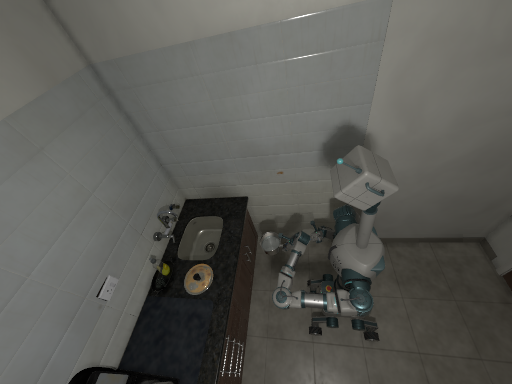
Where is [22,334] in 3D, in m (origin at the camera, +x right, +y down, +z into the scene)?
(-0.931, 0.568, 0.856)

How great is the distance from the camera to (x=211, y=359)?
119.5cm

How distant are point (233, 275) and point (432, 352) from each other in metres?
1.66

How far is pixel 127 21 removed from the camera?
3.327 ft

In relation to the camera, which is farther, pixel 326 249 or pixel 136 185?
pixel 326 249

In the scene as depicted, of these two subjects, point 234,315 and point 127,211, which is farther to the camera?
point 234,315

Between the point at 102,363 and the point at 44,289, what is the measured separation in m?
0.57

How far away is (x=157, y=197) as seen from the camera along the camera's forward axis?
167.7 centimetres

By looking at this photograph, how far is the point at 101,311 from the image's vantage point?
3.880 ft

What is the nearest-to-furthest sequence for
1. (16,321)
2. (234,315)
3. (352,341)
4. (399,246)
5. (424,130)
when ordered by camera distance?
(16,321), (424,130), (234,315), (352,341), (399,246)

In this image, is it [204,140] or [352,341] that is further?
[352,341]

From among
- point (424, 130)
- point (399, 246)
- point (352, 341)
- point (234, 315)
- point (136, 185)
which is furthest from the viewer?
point (399, 246)

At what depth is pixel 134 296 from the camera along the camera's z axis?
140.9 centimetres

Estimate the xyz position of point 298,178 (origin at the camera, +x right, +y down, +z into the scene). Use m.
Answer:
(0.335, -0.106, 1.690)

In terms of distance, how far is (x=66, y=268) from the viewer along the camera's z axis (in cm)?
102.3

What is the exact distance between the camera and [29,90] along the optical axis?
0.92 metres

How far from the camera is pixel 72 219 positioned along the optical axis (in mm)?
1063

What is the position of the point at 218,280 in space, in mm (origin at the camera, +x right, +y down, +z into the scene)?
(-259, 611, 1481)

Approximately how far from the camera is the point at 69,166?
1.06 m

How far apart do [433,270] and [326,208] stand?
3.872 ft

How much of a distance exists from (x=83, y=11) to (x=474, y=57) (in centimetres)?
181.5

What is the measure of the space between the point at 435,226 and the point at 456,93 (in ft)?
4.44

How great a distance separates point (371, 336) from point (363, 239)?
1.29m
